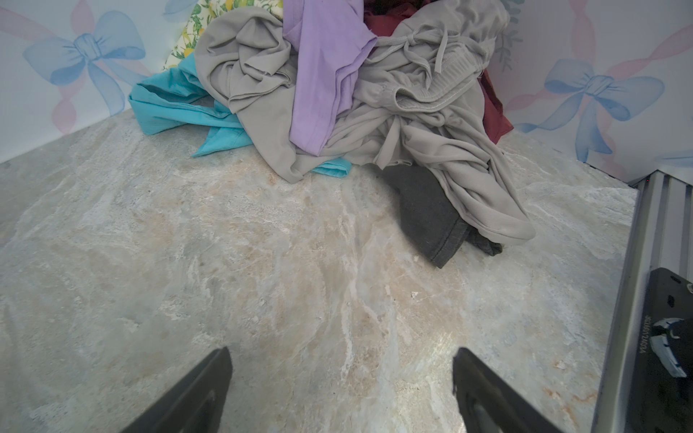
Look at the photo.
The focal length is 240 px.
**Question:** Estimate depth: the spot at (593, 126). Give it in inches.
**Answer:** 16.7 inches

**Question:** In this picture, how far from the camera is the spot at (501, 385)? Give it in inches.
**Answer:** 2.9 inches

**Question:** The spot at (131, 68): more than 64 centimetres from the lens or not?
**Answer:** nope

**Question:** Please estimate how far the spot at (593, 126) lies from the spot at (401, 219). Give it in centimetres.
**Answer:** 41.3 centimetres

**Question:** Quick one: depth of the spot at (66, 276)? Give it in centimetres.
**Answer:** 26.0 centimetres

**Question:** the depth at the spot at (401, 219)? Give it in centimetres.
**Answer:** 31.0 centimetres

